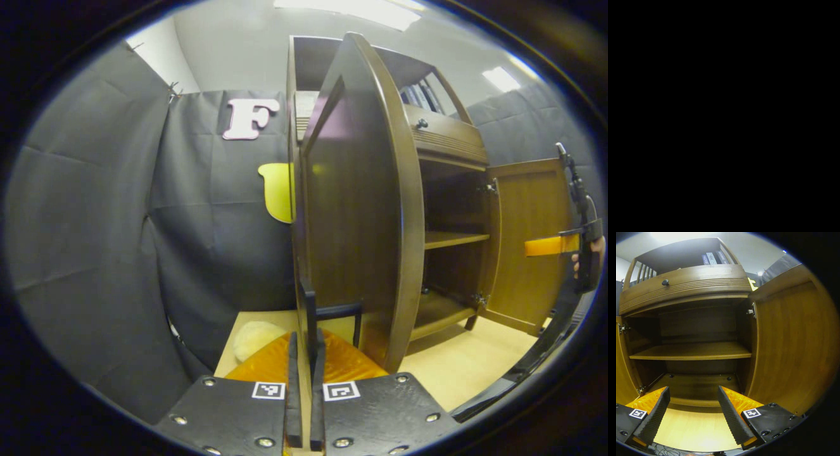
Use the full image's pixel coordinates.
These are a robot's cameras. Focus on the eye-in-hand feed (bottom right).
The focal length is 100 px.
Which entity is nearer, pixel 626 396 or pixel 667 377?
pixel 626 396

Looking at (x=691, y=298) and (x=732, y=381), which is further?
(x=732, y=381)

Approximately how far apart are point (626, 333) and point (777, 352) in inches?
23.43

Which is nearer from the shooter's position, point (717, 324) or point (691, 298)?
point (691, 298)

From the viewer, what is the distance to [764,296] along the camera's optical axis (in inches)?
8.49

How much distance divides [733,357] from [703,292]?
26.1cm

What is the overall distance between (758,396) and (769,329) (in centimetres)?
22.8

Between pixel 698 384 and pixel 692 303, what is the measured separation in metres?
0.561

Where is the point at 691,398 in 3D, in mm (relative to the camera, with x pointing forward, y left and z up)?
(446, 175, -344)

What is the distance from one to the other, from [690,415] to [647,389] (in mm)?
329

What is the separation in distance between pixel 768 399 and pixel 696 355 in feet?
0.967

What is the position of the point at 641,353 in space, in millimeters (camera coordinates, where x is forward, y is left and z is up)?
(362, 430, -55)

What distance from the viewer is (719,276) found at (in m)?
0.267

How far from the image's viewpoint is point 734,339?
68.2 cm

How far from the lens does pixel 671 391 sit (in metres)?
0.481

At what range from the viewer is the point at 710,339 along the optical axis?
0.662m

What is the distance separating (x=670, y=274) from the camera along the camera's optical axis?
0.792 ft

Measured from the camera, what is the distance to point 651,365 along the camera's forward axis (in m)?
0.499

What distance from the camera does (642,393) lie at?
34.3 centimetres

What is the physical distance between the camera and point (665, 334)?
0.617m

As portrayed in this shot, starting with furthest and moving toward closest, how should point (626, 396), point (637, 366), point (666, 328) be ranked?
point (666, 328) → point (637, 366) → point (626, 396)

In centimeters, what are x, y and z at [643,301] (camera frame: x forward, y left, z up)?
(24.4, 29.8, 19.6)

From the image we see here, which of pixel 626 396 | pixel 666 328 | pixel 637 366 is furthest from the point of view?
pixel 666 328
